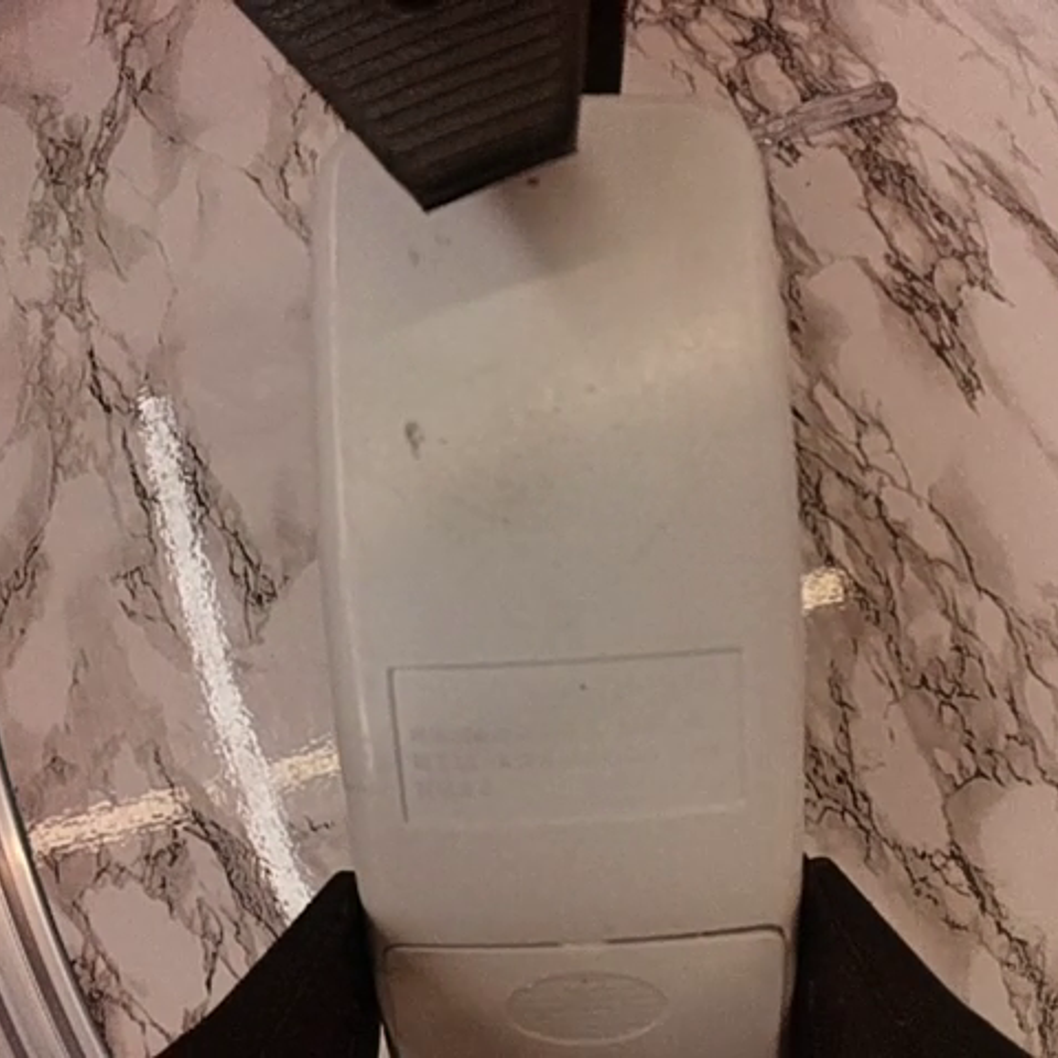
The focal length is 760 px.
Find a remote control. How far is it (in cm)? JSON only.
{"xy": [552, 574], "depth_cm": 7.8}
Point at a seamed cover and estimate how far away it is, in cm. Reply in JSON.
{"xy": [580, 1003], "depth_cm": 7.8}
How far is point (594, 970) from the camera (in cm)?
7.8
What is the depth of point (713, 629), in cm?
7.8
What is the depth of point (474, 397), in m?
0.078
